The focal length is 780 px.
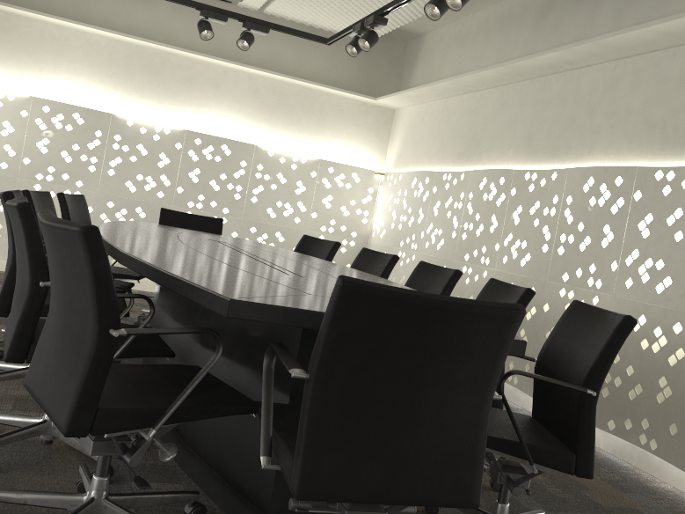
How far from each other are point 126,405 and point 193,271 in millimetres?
471

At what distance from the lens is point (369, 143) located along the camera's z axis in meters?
7.26

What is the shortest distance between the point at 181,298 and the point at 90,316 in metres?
1.14

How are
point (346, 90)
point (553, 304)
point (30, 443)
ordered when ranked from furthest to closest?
point (346, 90) → point (553, 304) → point (30, 443)

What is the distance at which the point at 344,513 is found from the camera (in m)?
1.69

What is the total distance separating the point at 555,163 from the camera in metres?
4.61

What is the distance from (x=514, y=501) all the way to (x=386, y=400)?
142 cm

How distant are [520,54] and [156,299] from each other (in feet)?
10.3

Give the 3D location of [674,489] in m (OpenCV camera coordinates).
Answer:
(1.42, 1.00, 3.28)

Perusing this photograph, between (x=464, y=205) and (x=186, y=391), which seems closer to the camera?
(x=186, y=391)

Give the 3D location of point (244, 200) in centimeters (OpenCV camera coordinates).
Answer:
(-85, -49, 680)

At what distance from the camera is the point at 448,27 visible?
6.42 m

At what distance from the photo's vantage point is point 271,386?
1762 mm

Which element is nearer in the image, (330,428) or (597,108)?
(330,428)

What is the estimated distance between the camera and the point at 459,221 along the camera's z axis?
18.1 ft

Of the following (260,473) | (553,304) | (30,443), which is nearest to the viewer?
(260,473)

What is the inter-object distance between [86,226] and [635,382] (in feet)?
9.11

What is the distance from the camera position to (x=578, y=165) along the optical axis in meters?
4.38

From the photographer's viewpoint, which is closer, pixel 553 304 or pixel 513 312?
pixel 513 312

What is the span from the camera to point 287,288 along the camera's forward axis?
6.96 ft

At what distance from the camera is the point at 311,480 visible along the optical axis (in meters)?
1.53

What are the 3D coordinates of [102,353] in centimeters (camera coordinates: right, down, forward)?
(-50, 20, 168)

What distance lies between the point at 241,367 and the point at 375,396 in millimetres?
782
